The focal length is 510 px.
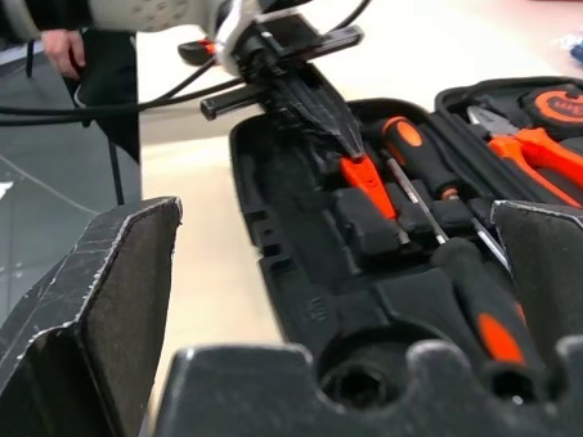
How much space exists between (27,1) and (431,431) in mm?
356

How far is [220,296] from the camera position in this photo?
270 millimetres

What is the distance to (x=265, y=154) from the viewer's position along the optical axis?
344 millimetres

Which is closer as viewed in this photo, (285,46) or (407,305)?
(407,305)

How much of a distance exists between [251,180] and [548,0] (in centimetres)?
58.3

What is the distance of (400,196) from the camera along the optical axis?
0.299 metres

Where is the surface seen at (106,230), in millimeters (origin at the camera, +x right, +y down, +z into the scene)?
(-27, 2, 76)

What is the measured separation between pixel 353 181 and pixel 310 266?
67 millimetres

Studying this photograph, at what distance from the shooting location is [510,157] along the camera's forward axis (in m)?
0.309

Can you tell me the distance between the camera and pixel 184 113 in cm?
42.9

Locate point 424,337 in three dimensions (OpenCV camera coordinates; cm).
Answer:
(5.8, 5.2, 22.1)

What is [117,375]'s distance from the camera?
0.222 ft

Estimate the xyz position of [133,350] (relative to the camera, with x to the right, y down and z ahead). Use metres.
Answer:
(-0.022, 0.019, 0.073)

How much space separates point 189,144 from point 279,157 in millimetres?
86

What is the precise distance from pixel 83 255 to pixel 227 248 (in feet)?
0.748

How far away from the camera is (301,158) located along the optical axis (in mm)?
337

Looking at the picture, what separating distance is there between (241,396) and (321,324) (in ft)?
0.623

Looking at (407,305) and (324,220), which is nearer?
(407,305)

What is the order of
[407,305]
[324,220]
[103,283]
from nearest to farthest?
[103,283]
[407,305]
[324,220]

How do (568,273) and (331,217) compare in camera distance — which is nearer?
(568,273)

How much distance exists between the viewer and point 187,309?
0.866ft

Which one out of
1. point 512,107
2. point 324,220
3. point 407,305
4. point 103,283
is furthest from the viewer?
point 512,107

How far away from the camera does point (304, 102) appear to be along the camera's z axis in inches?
12.50
